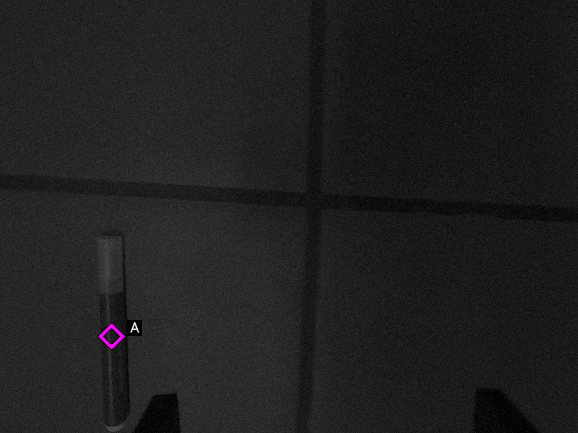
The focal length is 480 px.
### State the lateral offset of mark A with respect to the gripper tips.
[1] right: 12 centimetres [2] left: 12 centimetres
2

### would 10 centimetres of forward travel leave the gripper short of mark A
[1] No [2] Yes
2

